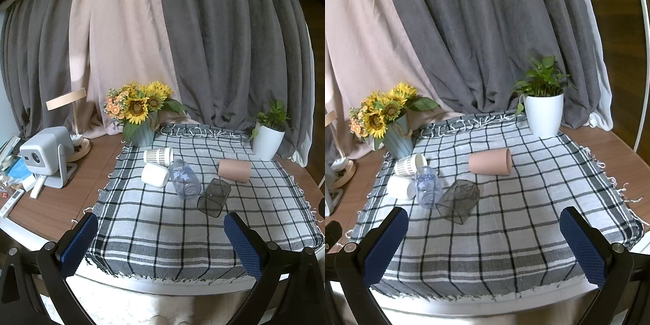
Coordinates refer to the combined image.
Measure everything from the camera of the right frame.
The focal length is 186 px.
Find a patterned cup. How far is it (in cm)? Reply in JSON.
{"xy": [409, 163], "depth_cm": 54.1}
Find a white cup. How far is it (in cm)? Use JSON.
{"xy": [400, 186], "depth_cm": 46.2}
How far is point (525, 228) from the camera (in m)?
0.361
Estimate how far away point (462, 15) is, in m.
0.537
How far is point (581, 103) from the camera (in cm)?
59.1
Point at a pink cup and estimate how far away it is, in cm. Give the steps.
Location: (490, 161)
Edge pixels: (490, 149), (490, 175)
Apparent size = 175 - 149 = 26 px
Actual size: about 6.9 cm
Depth = focal length * actual size / apparent size = 186 * 6.9 / 26 = 49.4 cm
